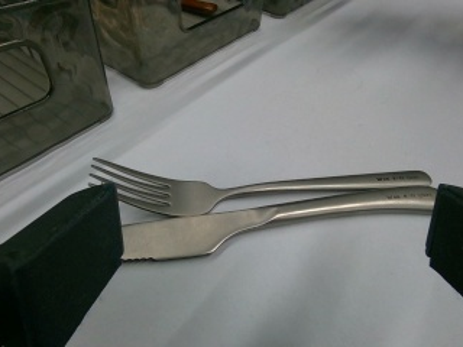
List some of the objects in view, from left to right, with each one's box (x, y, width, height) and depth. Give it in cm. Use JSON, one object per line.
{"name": "silver metal fork", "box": [90, 158, 341, 59], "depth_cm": 16.2}
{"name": "transparent gray plastic bin", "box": [91, 0, 172, 88], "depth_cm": 20.5}
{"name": "silver metal knife", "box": [122, 187, 315, 73], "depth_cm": 15.2}

